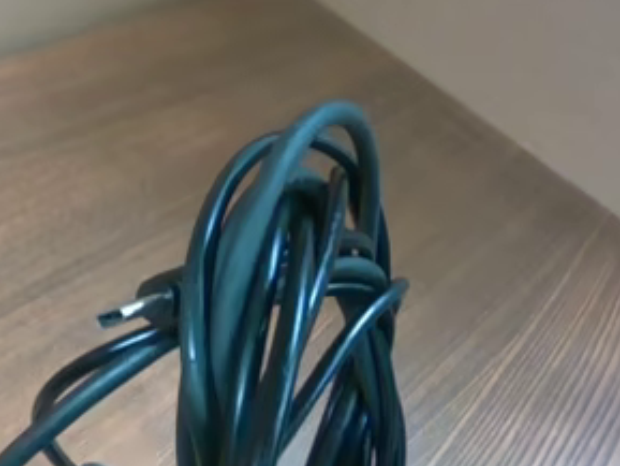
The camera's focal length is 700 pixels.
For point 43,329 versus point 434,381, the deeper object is point 434,381.
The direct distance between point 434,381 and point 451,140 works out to 33.8 cm.
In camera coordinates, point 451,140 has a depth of 80.3 cm.
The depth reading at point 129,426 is 42.5 cm.
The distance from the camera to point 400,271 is 62.2 cm.
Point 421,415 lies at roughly 52.3 cm from the camera.
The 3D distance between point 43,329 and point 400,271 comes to 31.1 cm.
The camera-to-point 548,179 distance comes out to 82.4 cm.
